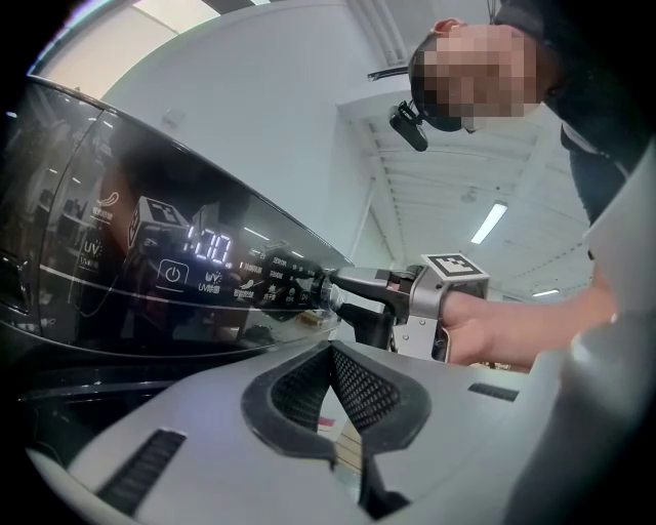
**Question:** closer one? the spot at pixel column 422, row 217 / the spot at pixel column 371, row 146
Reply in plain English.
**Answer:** The spot at pixel column 371, row 146 is closer.

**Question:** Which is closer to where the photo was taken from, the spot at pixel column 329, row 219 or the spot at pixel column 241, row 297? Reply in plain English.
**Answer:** The spot at pixel column 241, row 297 is closer to the camera.

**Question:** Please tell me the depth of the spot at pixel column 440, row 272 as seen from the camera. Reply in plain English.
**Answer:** 0.14 meters from the camera.

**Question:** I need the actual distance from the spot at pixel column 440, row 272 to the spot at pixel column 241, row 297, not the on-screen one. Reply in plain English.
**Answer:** Somewhere around 0.19 meters.

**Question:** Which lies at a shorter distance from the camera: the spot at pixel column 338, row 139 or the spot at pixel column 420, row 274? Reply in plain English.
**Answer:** The spot at pixel column 420, row 274 is in front.

